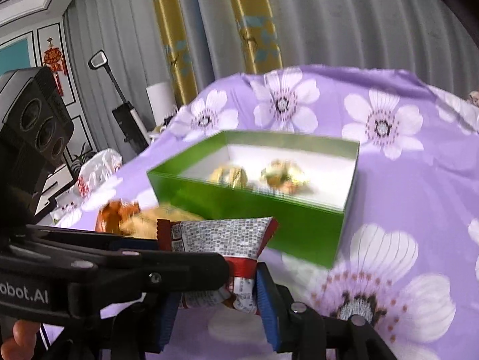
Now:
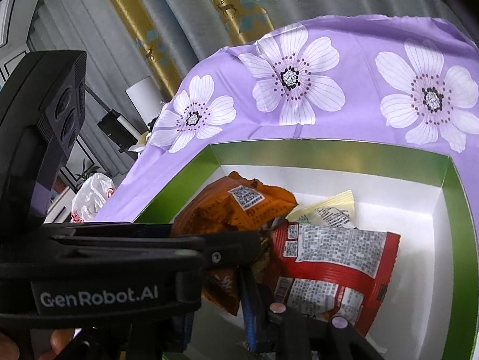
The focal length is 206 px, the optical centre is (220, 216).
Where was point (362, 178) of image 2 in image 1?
[308, 155]
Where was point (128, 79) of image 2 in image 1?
[148, 78]
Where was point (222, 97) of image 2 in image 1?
[231, 110]
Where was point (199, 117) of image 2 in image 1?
[209, 121]
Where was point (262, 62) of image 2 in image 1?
[265, 90]
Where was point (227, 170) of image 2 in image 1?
[230, 149]
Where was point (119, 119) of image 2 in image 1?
[132, 111]
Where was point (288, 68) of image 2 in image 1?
[282, 98]
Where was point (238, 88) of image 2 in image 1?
[244, 105]
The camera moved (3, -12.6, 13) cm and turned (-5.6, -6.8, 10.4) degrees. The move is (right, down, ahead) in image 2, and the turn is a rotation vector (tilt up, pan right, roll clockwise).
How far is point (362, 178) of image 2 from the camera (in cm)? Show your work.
In image 1: (308, 155)
Lens distortion: too large to triangulate
Estimated depth ≈ 15.4 cm
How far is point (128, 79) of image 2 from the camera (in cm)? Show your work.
In image 1: (148, 78)
Lens distortion: too large to triangulate
Estimated depth ≈ 101.8 cm
